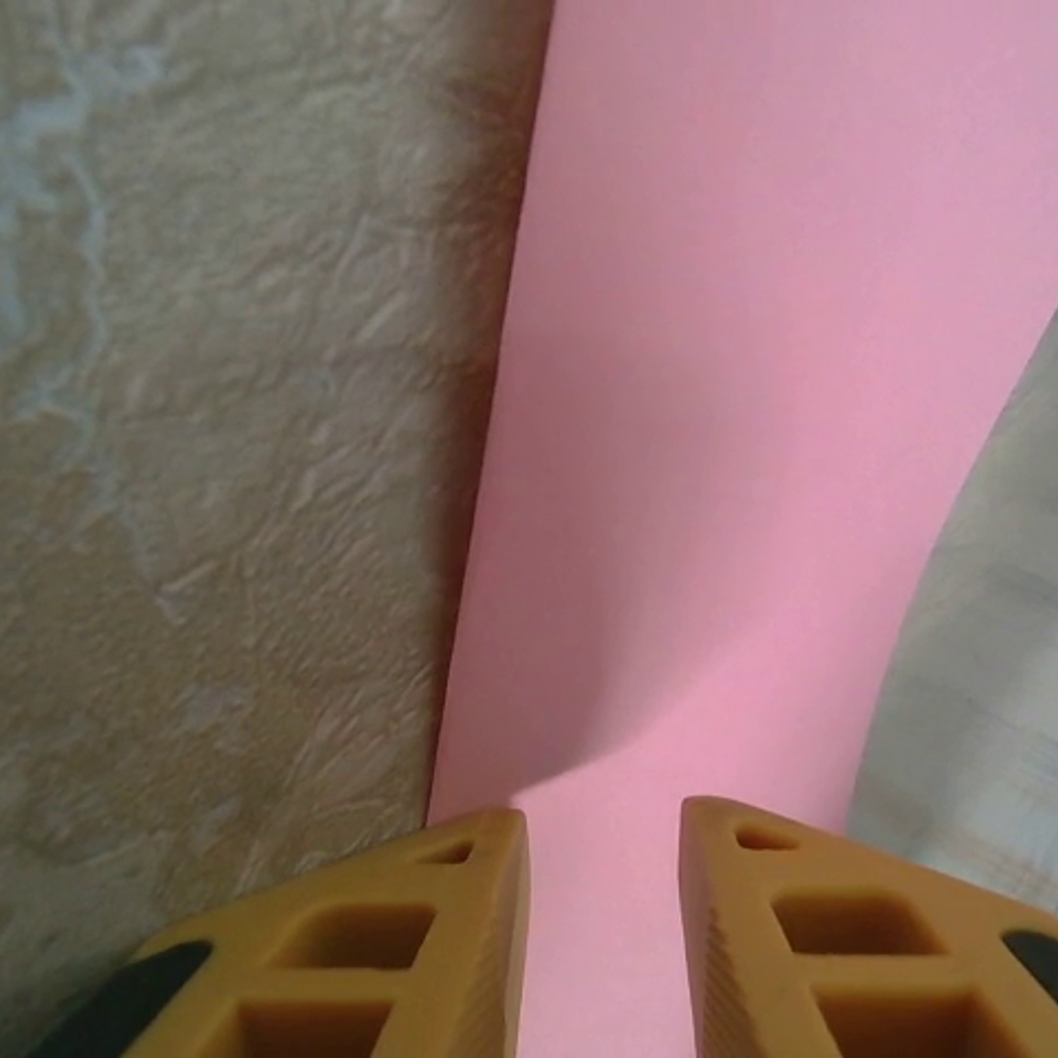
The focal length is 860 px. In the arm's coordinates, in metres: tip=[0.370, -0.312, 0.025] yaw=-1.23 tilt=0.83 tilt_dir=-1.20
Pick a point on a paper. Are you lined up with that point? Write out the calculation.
Paper: at (774, 441)
Going straight down, the gripper lands at: (553, 808)
Gap right in the picture ≈ 0.038 m
Gap up in the picture ≈ 0.034 m
Picture right, in the arm's axes = (cos(yaw), sin(yaw)) = (cos(-1.23), sin(-1.23)) = (0.334, -0.942)
Picture up, in the arm's axes = (-sin(yaw), cos(yaw)) = (0.942, 0.334)
Move = gap right × picture right + gap up × picture up = 0.038 × (0.334, -0.942) + 0.034 × (0.942, 0.334) = (0.045, -0.024) m
Goal = tip + move = (0.370, -0.312) + (0.045, -0.024) = (0.415, -0.336) m
Distance to move = √(0.045² + (-0.024)²) = 0.051 m
Lined up (within 0.02 m)? 0.051 ≥ 0.02, so no
